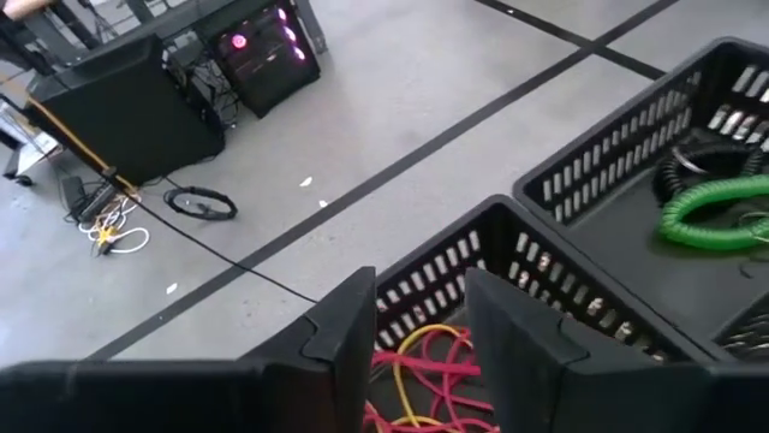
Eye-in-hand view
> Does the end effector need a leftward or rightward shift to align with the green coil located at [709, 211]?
right
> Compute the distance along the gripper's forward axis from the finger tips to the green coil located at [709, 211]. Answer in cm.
about 9.9 cm
